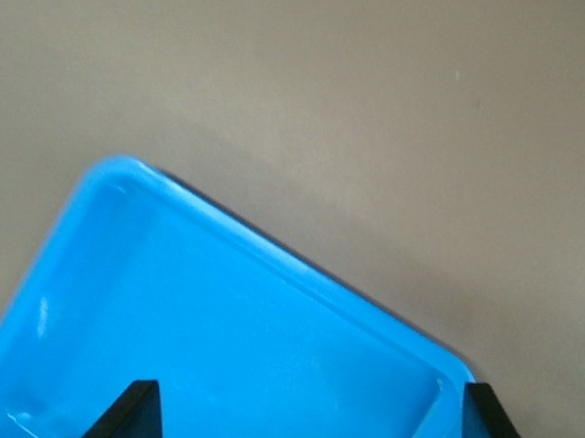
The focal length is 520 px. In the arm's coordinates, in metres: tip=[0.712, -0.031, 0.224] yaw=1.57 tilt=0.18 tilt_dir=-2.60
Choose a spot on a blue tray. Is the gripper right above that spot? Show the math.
Blue tray: at (311, 409)
Where the gripper would land: (358, 319)
Gap right in the picture ≈ -0.037 m
Gap up in the picture ≈ -0.068 m
Picture right, in the arm's axes = (cos(yaw), sin(yaw)) = (cos(1.57), sin(1.57)) = (0.001, 1.000)
Picture up, in the arm's axes = (-sin(yaw), cos(yaw)) = (-1.000, 0.001)
Move = gap right · picture right + gap up · picture up = -0.037 · (0.001, 1.000) + (-0.068) · (-1.000, 0.001) = (0.068, -0.037) m
Target = tip + move = (0.712, -0.031) + (0.068, -0.037) = (0.780, -0.068) m
Distance to move = √(0.068² + (-0.037)²) = 0.077 m
Lined up (within 0.02 m)? 0.077 ≥ 0.02, so no
